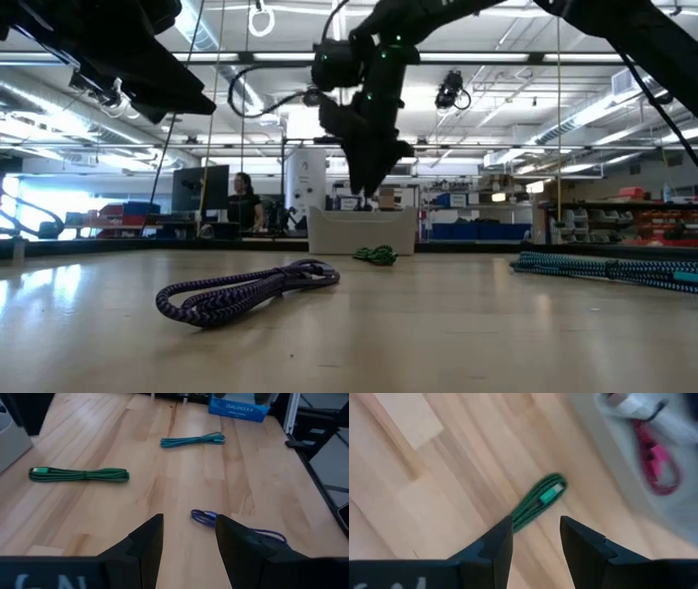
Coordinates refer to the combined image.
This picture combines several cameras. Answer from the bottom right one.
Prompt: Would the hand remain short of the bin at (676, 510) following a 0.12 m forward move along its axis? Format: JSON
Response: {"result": false}

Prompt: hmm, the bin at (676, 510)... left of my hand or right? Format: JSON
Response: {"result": "right"}

